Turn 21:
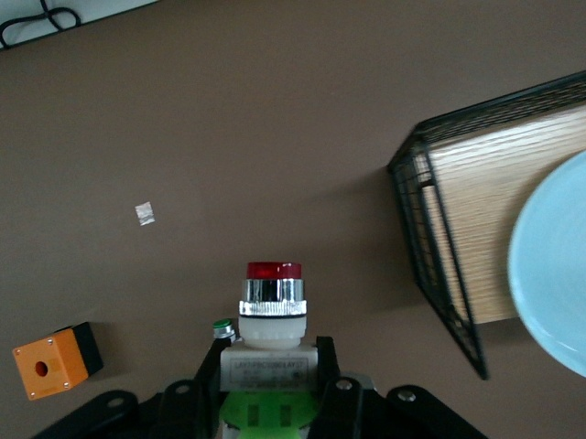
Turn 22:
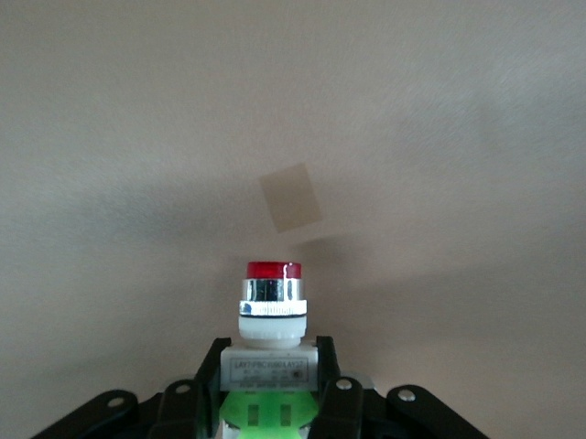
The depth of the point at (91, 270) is 0.192 m.
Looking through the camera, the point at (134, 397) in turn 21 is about 0.111 m away.
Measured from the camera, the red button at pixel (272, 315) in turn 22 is 0.144 m away.
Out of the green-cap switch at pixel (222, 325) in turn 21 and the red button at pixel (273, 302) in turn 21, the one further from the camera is the green-cap switch.
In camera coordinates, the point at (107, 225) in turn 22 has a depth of 0.187 m.
